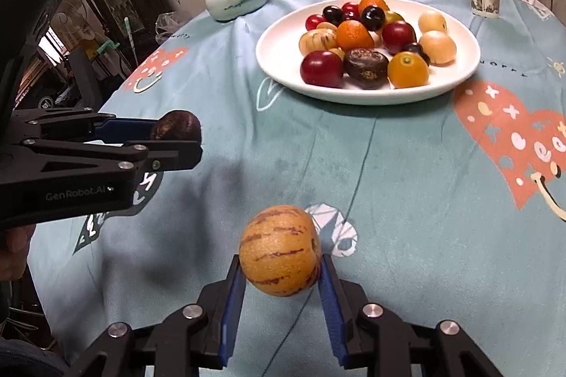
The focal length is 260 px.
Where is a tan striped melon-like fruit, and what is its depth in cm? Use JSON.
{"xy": [281, 253], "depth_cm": 9.6}
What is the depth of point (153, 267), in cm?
19.2
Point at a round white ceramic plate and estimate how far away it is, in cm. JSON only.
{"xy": [278, 56], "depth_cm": 27.3}
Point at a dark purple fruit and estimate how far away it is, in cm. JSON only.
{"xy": [365, 66], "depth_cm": 20.1}
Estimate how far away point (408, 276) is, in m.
0.14
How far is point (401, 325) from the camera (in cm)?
6.6
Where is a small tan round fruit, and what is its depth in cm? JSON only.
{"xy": [438, 45], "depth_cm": 19.6}
